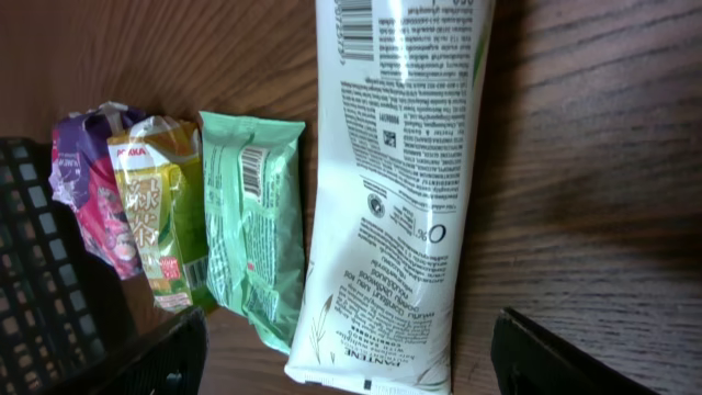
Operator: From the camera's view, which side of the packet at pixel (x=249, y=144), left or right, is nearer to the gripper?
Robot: Right
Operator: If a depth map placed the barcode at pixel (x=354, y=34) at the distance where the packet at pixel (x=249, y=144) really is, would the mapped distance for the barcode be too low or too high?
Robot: Too high
